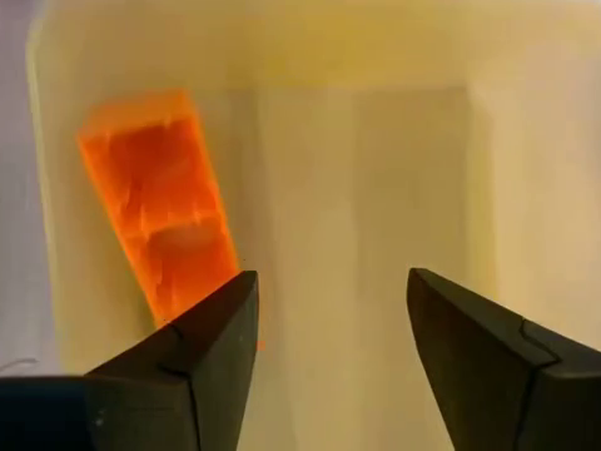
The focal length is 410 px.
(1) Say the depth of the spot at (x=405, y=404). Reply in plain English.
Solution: 0.197 meters.
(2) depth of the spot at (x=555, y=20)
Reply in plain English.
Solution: That's 0.211 meters.
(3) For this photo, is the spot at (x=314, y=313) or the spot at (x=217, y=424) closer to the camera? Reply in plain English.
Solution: Closer: the spot at (x=217, y=424)
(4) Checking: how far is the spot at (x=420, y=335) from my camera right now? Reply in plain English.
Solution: Approximately 0.107 meters.
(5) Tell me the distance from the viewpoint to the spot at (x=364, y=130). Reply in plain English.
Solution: It's roughly 0.190 meters from the lens.
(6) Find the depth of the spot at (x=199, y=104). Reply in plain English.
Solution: Estimated at 0.177 meters.
